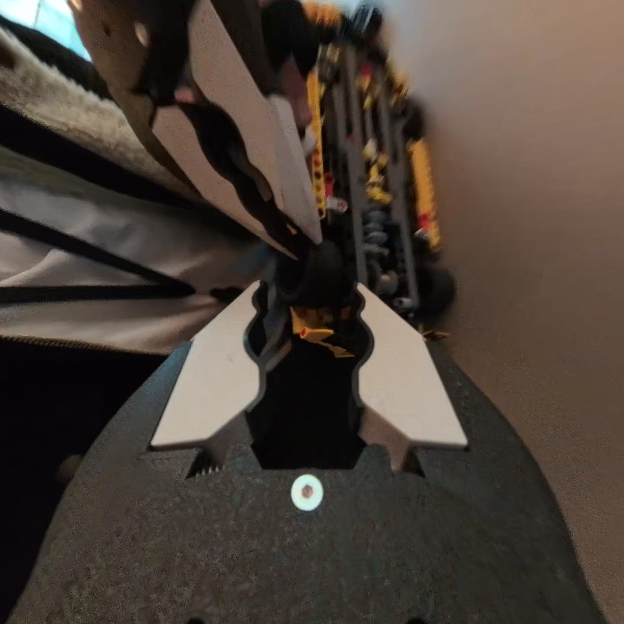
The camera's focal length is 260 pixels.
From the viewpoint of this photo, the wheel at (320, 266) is 13.9 cm away.
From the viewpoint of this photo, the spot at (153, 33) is 11.1 cm away.
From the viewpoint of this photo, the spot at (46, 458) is 17.2 cm away.
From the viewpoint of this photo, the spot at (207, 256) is 30.7 cm away.
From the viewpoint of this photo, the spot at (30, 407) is 17.6 cm away.
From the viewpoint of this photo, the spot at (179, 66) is 12.7 cm away.
